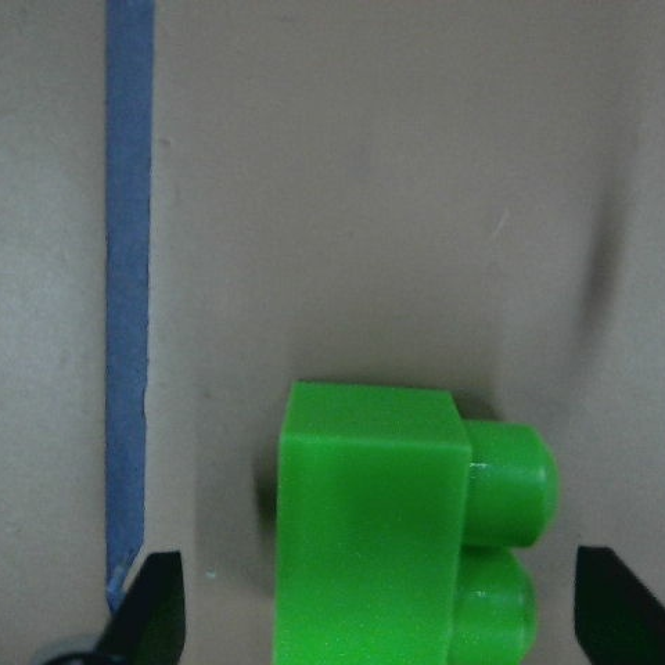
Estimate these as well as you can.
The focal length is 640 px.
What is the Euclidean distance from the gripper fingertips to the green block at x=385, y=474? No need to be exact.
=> 2 in
